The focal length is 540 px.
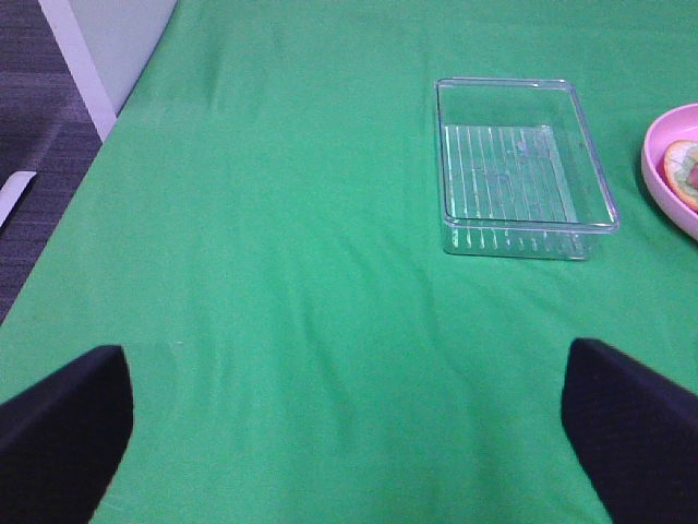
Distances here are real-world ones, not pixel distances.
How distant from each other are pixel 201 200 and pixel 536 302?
0.30 m

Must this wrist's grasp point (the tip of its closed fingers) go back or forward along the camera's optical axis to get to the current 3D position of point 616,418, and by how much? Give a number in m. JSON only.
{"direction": "back", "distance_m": 0.019}

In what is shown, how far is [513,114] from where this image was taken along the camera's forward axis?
21.86 inches

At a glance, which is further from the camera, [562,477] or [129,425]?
[562,477]

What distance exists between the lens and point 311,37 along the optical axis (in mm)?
676

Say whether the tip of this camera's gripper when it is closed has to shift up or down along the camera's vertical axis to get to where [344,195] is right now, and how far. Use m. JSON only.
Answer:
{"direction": "up", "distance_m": 0.071}

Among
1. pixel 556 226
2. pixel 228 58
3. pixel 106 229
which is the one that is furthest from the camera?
pixel 228 58

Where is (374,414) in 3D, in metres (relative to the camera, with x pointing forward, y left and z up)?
(0.367, -0.019, -0.120)

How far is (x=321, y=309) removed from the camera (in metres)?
0.42

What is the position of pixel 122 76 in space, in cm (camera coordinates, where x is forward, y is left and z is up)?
(58.8, 24.3, 17.4)

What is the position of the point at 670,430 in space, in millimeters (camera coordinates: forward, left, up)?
(87, -52, -31)

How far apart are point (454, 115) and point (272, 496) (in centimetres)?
39.8

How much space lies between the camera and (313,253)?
456 mm

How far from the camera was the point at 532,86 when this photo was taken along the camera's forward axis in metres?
0.53

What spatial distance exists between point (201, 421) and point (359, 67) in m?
0.44

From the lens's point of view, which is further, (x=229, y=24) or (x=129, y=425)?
(x=229, y=24)

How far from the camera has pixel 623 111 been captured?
22.79 inches

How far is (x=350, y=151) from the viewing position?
1.773 feet

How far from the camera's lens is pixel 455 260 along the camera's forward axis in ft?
1.48

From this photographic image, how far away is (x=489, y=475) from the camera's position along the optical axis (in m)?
0.34

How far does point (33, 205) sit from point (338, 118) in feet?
4.20

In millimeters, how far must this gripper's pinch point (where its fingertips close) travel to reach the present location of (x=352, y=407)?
263

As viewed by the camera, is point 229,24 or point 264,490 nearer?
point 264,490

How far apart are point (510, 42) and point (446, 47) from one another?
0.08 metres

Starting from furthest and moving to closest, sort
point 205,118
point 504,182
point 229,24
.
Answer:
point 229,24 → point 205,118 → point 504,182

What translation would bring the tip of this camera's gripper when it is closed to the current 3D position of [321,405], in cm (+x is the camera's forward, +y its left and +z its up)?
(25.0, 1.8, -8.3)

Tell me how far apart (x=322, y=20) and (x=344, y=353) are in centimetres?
48.0
